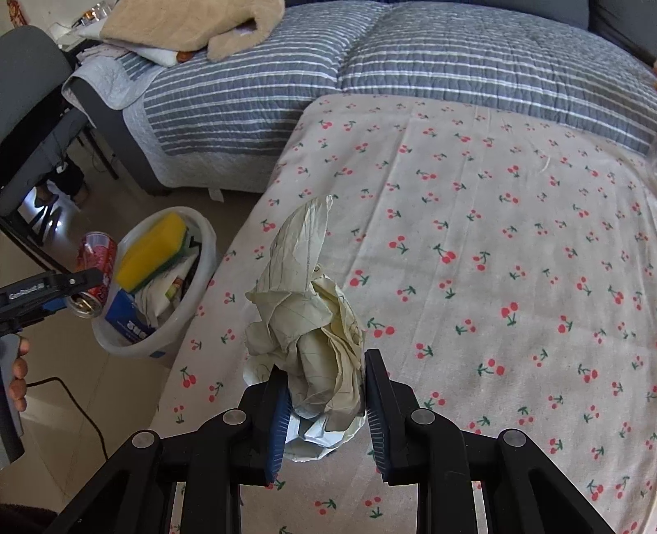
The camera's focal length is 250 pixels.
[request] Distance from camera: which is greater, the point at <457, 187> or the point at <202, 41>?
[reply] The point at <202, 41>
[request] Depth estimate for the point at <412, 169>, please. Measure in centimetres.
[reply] Approximately 25.2 cm
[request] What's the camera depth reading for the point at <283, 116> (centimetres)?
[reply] Approximately 38.9 cm
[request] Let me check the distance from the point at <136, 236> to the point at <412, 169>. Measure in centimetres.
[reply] Approximately 33.3 cm
